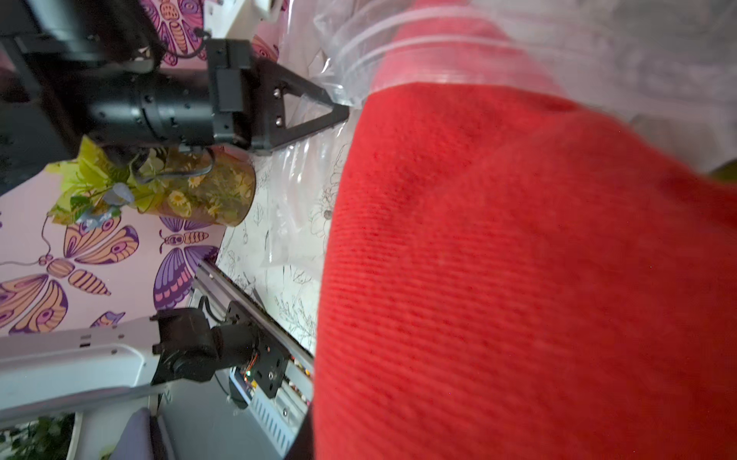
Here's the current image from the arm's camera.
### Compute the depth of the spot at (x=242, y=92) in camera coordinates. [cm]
18.6 centimetres

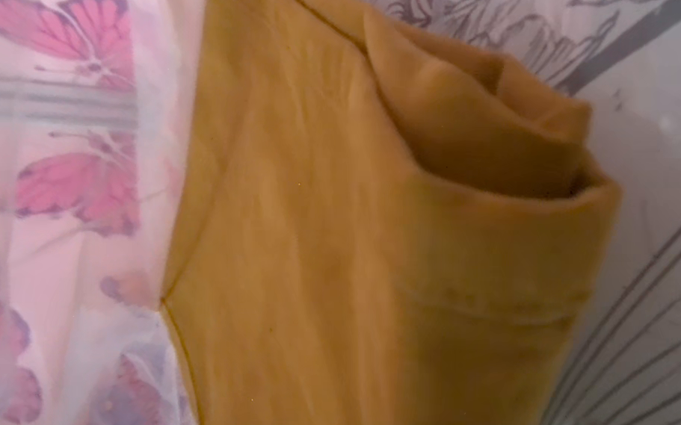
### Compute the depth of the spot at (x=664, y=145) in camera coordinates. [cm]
9.2 centimetres

